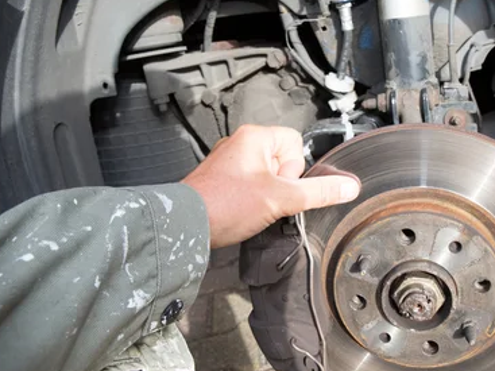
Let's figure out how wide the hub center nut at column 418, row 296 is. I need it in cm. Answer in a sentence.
To grasp the hub center nut at column 418, row 296, the gripper must open about 4.5 centimetres.
